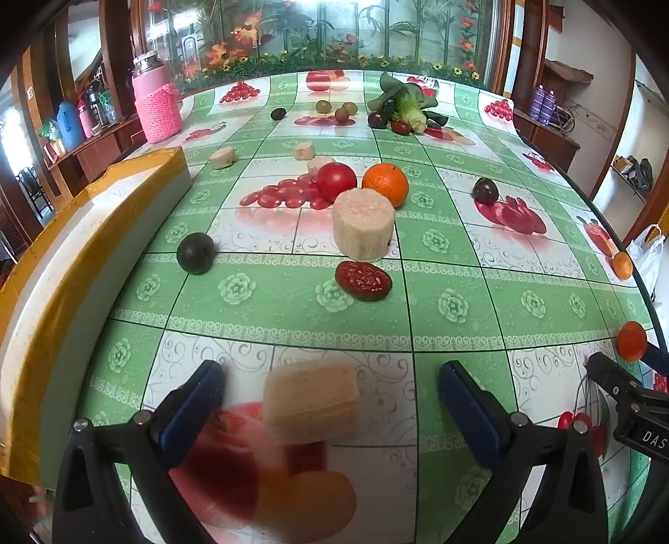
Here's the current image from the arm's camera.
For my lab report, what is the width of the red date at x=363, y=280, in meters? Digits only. 0.020
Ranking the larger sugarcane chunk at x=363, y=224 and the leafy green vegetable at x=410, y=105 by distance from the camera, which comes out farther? leafy green vegetable
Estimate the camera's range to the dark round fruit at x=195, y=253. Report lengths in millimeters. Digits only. 137
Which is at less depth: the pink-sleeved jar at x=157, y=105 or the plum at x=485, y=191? plum
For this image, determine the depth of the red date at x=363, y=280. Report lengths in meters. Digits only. 0.128
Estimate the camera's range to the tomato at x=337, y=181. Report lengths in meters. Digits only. 0.170
